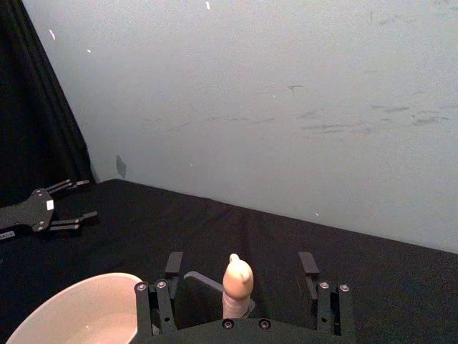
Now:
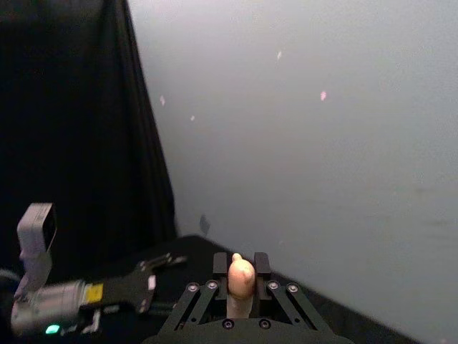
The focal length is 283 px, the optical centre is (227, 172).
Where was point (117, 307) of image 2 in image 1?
[11, 233]
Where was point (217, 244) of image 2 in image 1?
[135, 182]
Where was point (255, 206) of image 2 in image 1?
[164, 135]
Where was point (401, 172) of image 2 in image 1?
[277, 74]
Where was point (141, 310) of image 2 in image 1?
[39, 229]
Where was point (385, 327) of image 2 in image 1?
[277, 216]
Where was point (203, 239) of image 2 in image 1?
[122, 180]
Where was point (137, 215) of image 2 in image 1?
[47, 168]
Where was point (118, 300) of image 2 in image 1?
[12, 225]
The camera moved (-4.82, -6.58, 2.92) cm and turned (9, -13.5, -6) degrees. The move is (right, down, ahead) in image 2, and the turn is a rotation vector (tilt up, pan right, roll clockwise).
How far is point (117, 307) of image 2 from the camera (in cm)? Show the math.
Same point in image 1: (11, 233)
Lens distortion: small
With the camera's turn undone = (11, 233) rotated by (-9, 13.5, 6) degrees = (90, 252)
Parallax in y = 252 - 307 = -55 px
Pixels from centre = 252 - 172 = 80 px
Depth = (focal length × move down - pixels from centre × move ahead) / parallax = (283 × (-6.58) - 80 × 2.92) / (-55) = (-1862.14 - 233.6) / (-55) = -2095.74 / (-55) = 38.1 cm
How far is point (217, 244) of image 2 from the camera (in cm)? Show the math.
Same point in image 1: (135, 182)
Lens distortion: small
With the camera's turn undone = (135, 182) rotated by (-9, 13.5, 6) degrees = (201, 220)
Parallax in y = 220 - 244 = -24 px
Pixels from centre = 220 - 172 = 48 px
Depth = (focal length × move down - pixels from centre × move ahead) / parallax = (283 × (-6.58) - 48 × 2.92) / (-24) = (-1862.14 - 140.16) / (-24) = -2002.3 / (-24) = 83.4 cm
